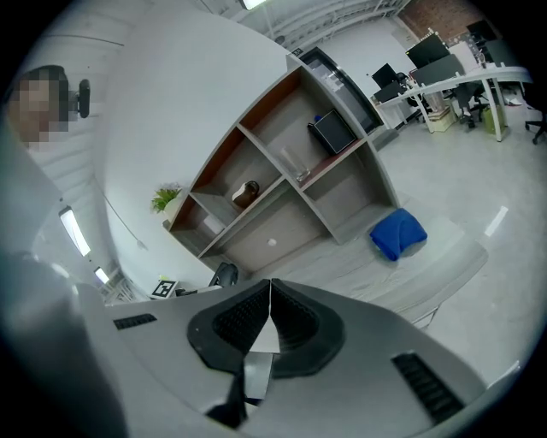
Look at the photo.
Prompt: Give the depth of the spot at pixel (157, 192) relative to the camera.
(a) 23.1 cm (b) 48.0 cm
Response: (b) 48.0 cm

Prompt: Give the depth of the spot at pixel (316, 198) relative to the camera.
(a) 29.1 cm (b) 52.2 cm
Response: (b) 52.2 cm

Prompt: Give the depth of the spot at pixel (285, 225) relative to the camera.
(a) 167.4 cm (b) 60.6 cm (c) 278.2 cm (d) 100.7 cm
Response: (b) 60.6 cm

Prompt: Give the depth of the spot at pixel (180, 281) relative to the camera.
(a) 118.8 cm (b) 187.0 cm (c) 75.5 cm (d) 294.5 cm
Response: (a) 118.8 cm

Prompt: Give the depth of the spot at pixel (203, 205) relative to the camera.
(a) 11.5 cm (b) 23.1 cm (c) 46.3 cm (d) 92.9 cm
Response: (c) 46.3 cm

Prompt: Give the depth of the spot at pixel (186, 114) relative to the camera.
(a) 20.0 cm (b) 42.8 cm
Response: (b) 42.8 cm

